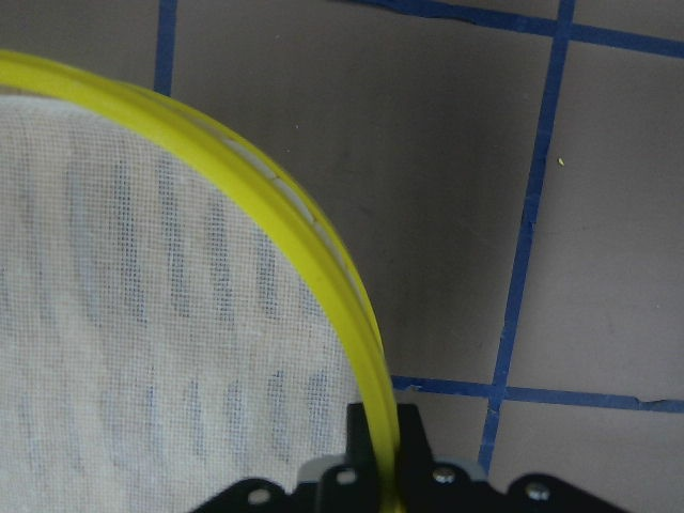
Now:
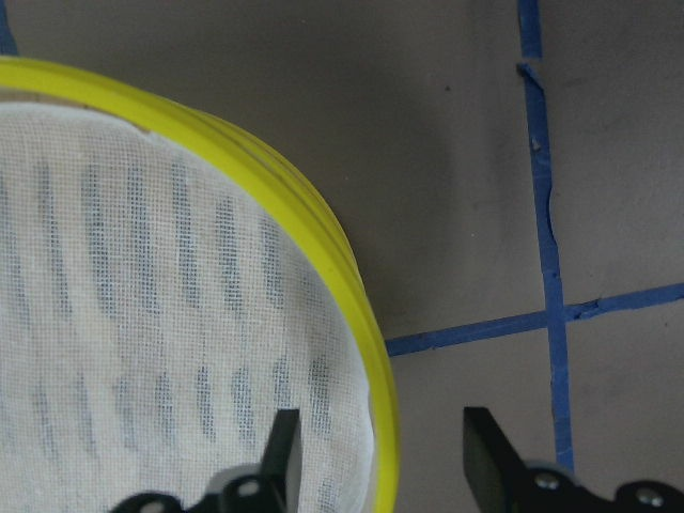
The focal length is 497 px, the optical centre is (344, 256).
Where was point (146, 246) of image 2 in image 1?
moved
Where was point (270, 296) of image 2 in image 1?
moved
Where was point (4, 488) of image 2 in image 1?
out of view
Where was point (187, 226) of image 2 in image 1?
moved
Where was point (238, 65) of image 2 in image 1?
out of view
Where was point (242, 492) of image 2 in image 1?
on the gripper
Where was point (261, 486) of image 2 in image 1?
on the gripper
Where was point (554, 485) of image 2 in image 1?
on the gripper
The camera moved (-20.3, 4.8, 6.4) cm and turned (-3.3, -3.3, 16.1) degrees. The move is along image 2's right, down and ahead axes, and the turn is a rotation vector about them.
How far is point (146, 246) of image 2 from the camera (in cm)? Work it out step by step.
Same point in image 1: it moved, so can't triangulate
Depth ≈ 16.1 cm
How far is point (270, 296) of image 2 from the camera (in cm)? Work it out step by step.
Same point in image 1: it moved, so can't triangulate
Depth ≈ 16.7 cm
